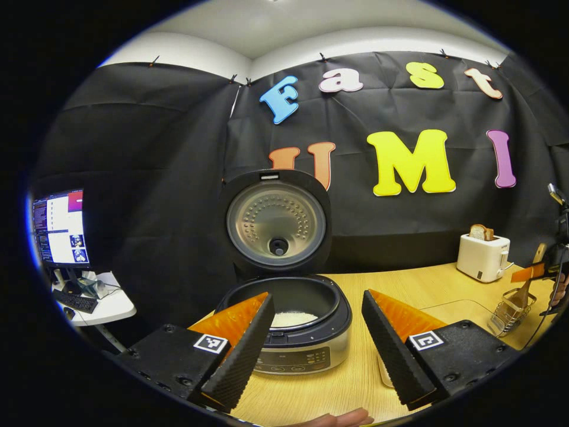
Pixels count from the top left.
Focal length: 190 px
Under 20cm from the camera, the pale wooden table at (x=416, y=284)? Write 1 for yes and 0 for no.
0
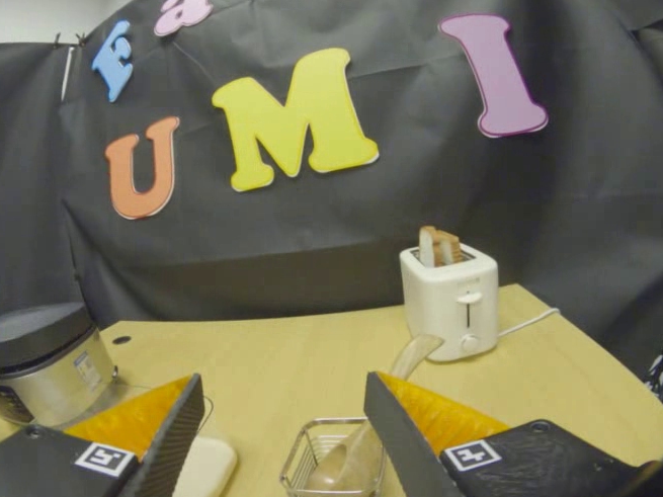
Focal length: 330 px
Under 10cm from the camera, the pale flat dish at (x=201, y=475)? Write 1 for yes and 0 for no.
0
